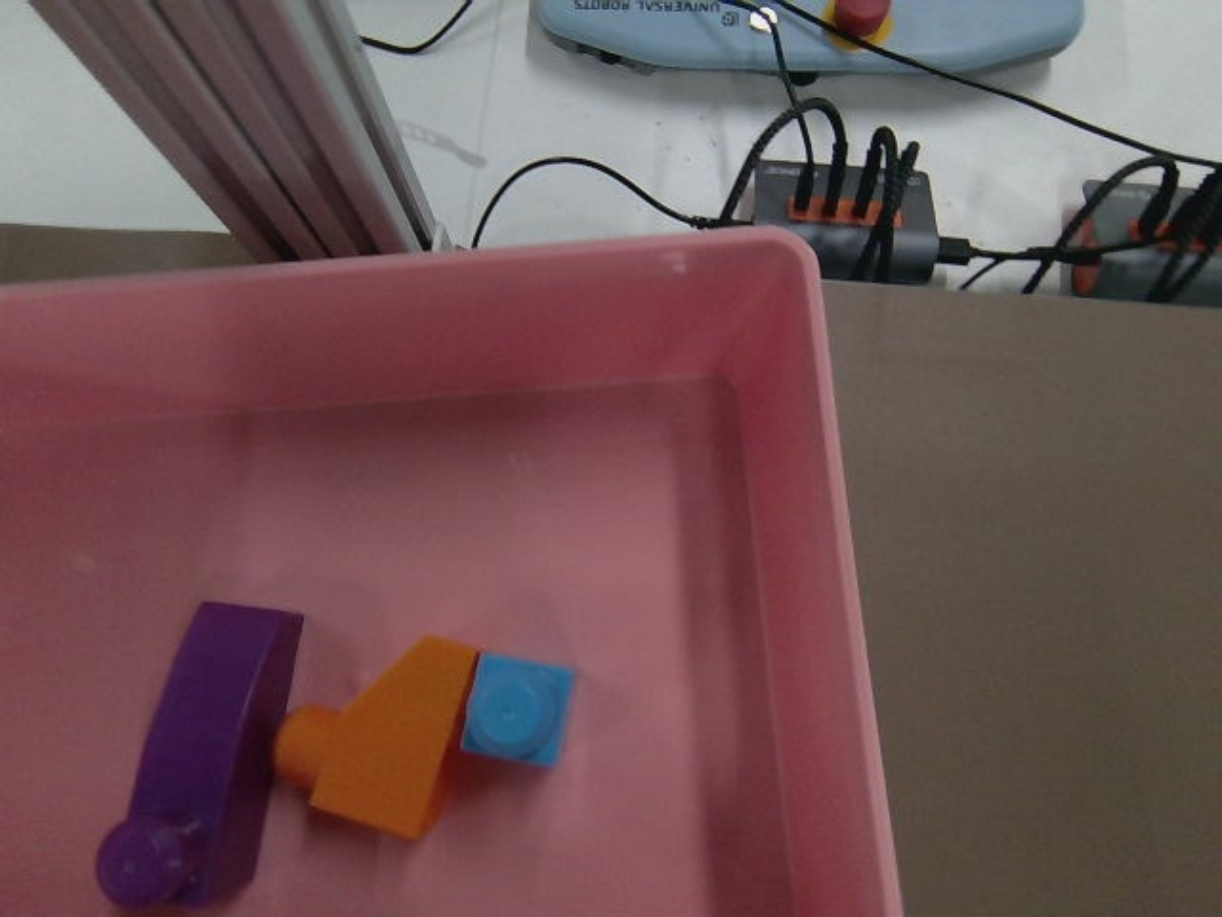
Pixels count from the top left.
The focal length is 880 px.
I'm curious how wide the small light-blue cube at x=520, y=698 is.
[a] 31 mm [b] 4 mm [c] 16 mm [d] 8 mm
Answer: a
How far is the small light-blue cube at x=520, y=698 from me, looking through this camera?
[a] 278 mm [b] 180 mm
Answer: a
